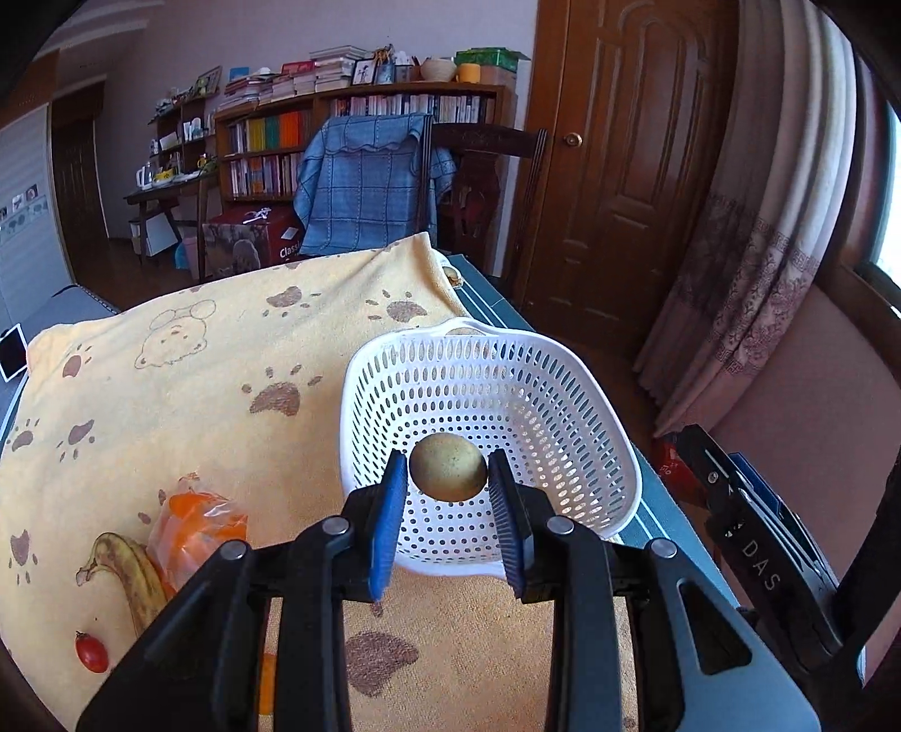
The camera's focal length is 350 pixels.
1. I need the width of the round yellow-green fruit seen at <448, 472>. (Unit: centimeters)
2.6 centimeters, roughly.
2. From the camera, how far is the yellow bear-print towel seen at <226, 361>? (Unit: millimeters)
289 millimeters, roughly.
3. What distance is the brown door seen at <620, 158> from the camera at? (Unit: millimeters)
It's about 1054 millimeters away.
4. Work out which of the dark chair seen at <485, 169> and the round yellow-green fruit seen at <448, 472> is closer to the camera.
the round yellow-green fruit
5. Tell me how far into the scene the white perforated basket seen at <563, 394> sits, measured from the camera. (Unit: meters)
That's 0.245 meters.
